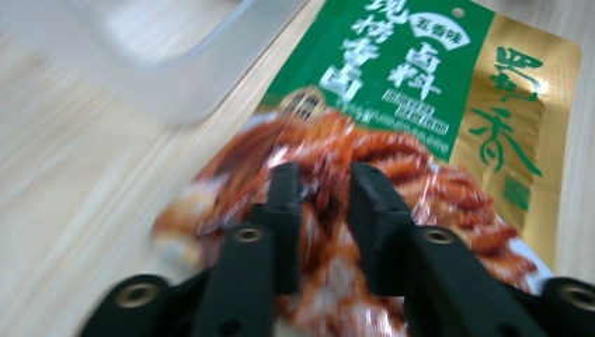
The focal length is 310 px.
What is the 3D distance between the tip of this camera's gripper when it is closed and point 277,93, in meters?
0.076

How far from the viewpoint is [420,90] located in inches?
6.72

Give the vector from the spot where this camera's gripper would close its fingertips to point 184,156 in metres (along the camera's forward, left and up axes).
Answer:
(0.042, 0.067, 0.014)

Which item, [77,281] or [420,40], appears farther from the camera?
[420,40]

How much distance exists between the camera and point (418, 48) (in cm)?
18.7

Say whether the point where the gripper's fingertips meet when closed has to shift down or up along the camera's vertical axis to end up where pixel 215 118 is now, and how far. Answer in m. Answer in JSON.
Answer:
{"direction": "up", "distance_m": 0.035}

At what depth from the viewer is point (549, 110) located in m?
0.181

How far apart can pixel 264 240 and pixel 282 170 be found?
33mm

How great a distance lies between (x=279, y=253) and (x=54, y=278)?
0.114 m

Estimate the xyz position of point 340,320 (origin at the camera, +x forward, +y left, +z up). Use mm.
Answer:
(105, -15, -53)

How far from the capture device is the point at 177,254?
0.440 feet

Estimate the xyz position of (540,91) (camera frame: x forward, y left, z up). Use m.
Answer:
(0.185, -0.149, 0.047)

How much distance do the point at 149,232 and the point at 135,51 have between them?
11.6cm

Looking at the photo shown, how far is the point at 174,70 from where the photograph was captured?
179mm

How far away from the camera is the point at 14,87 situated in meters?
0.168

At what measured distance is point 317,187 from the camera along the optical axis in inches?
4.28

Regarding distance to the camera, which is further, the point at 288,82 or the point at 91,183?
the point at 288,82

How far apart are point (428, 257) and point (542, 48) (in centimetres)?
22.2

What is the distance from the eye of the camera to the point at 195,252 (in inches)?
4.57

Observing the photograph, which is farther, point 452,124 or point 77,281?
point 452,124

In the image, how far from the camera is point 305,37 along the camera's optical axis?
7.49 inches

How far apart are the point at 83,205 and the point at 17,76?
96mm

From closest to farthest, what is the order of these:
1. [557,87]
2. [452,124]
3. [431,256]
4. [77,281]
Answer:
[431,256], [77,281], [452,124], [557,87]

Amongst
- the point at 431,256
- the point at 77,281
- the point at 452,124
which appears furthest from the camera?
the point at 452,124

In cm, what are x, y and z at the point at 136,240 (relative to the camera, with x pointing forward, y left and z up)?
(13.6, 7.2, -3.2)

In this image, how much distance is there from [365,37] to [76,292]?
0.199 metres

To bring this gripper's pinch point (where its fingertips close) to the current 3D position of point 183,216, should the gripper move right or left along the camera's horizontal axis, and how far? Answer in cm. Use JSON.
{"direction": "left", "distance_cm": 6.0}
